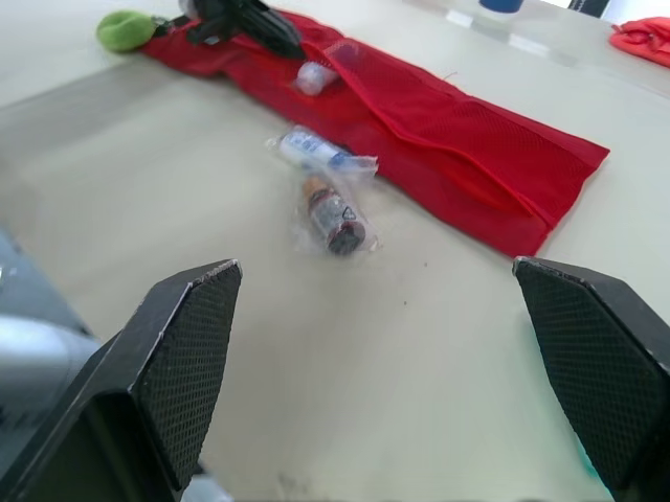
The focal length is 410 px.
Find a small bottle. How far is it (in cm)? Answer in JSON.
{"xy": [333, 217], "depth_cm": 27.4}
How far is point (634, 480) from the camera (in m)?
0.063
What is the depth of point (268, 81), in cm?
39.1
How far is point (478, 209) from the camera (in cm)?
30.5
